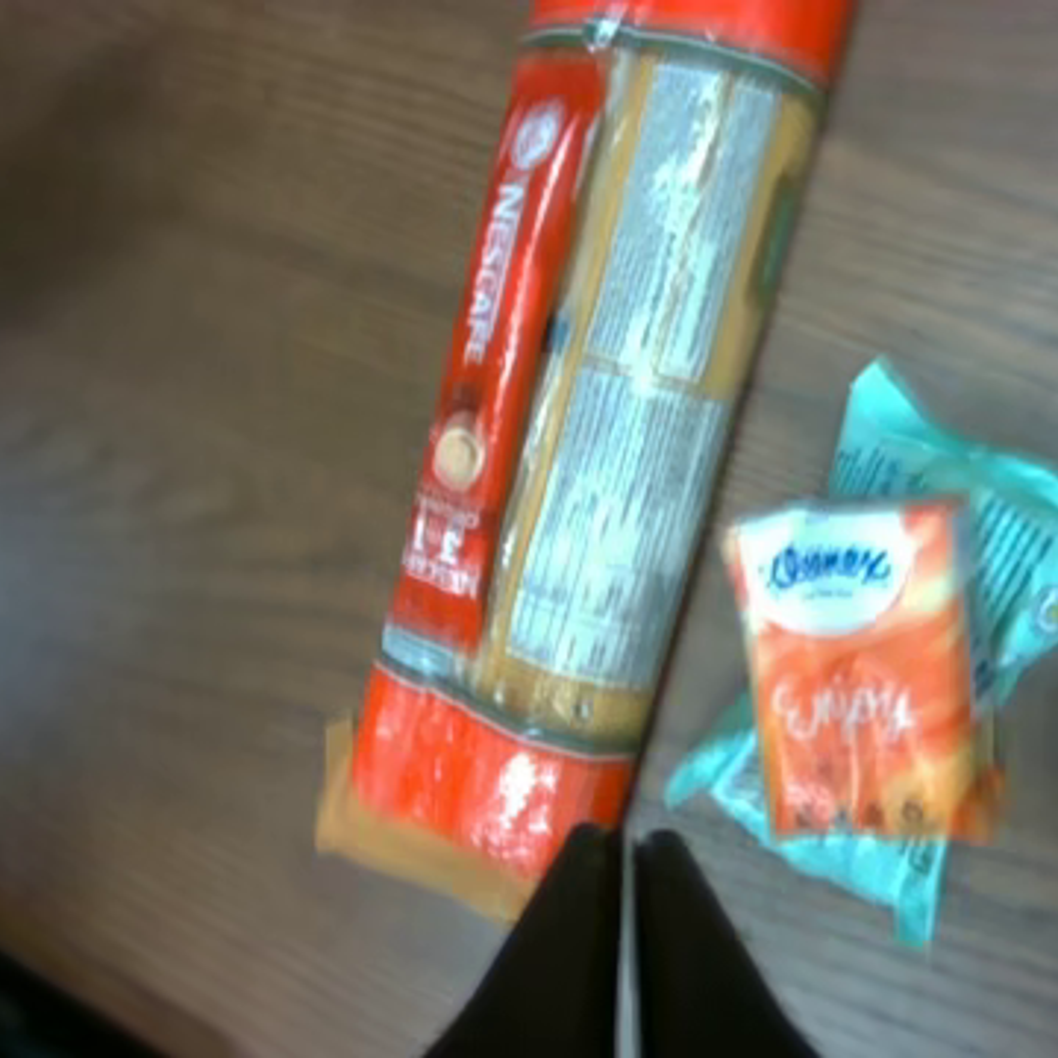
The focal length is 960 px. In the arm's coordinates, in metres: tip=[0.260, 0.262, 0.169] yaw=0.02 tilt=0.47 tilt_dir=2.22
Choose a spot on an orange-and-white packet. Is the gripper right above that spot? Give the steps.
Orange-and-white packet: pixel (847, 571)
Going straight down, the gripper lands at: (792, 658)
Offset right in the picture: about 0.011 m
Offset up in the picture: about 0.020 m
Picture right, in the arm's axes = (cos(yaw), sin(yaw)) = (cos(0.02), sin(0.02)) = (1.000, 0.020)
Picture up, in the arm's axes = (-sin(yaw), cos(yaw)) = (-0.020, 1.000)
Move = offset right * picture right + offset up * picture up = 0.011 * (1.000, 0.020) + 0.020 * (-0.020, 1.000) = (0.011, 0.020) m
Goal = tip + move = (0.260, 0.262) + (0.011, 0.020) = (0.271, 0.282) m
Length of the move = sqrt(0.011^2 + 0.020^2) = 0.023 m
Lined up (within 0.02 m)? 0.023 >= 0.02, so no
